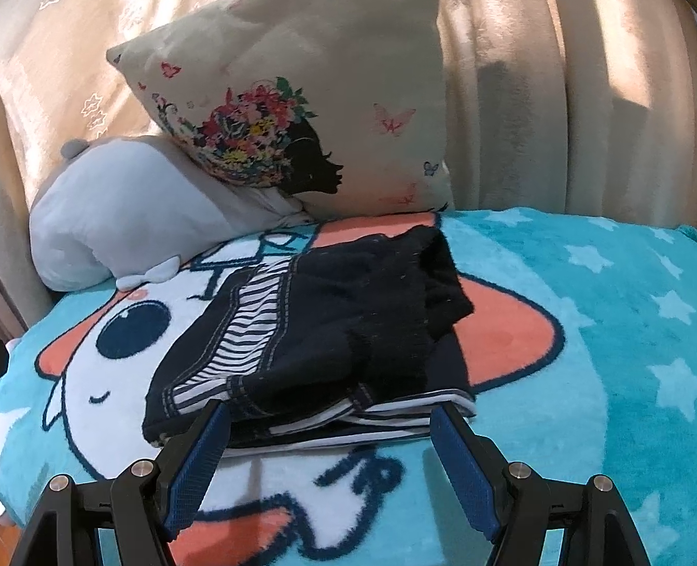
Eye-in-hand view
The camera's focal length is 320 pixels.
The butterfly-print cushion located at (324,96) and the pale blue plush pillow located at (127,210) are 25 centimeters apart.
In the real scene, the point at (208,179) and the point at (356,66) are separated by 21 centimeters, point to point.
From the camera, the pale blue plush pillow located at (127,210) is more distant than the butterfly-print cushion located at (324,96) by 5 centimeters.
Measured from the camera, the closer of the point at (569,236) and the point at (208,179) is the point at (569,236).
